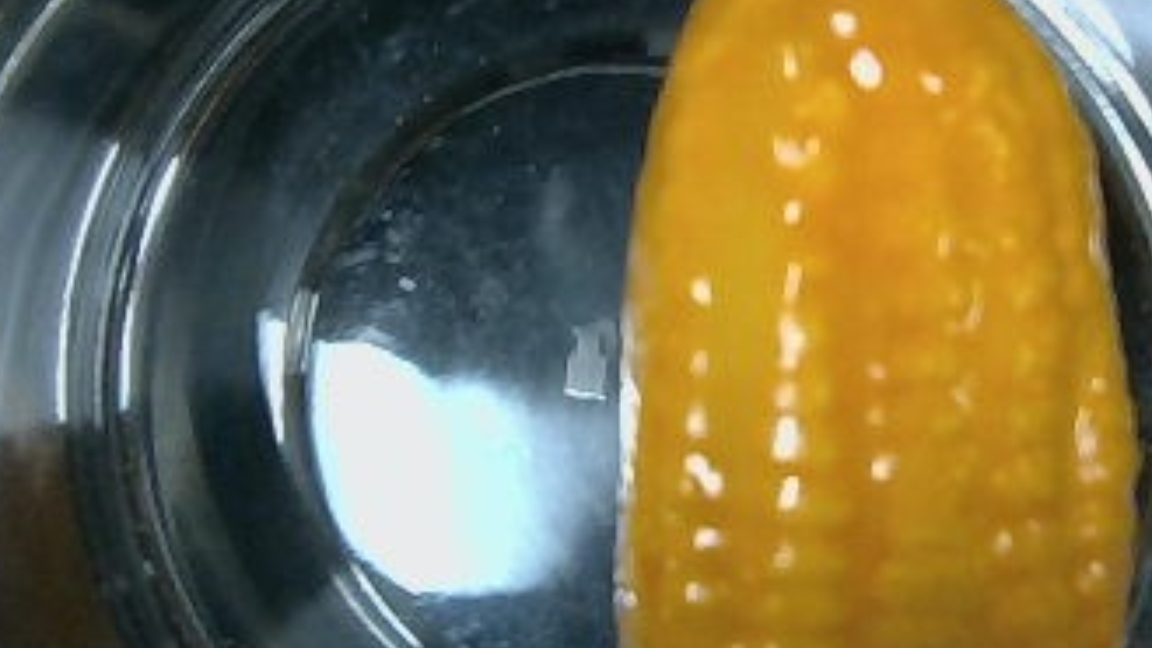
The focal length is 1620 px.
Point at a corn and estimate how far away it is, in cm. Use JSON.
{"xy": [877, 383], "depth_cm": 13.5}
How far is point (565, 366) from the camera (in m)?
0.304
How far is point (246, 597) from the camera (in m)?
0.283
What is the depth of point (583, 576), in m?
0.302
